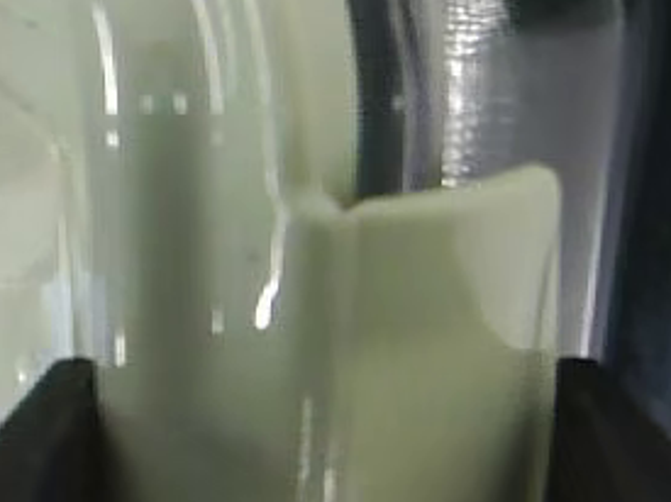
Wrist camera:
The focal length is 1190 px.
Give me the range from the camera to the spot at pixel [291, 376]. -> The estimated depth of the spot at pixel [291, 376] from the camera is 0.089 m.
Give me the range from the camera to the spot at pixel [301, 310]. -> The estimated depth of the spot at pixel [301, 310] from the camera is 0.087 m.
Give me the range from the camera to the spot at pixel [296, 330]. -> The estimated depth of the spot at pixel [296, 330] from the camera is 0.087 m.
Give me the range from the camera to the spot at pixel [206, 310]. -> The estimated depth of the spot at pixel [206, 310] from the camera is 0.091 m.
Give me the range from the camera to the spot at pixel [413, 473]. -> The estimated depth of the spot at pixel [413, 473] from the camera is 0.094 m.
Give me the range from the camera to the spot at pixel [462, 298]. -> The estimated depth of the spot at pixel [462, 298] from the camera is 0.091 m.
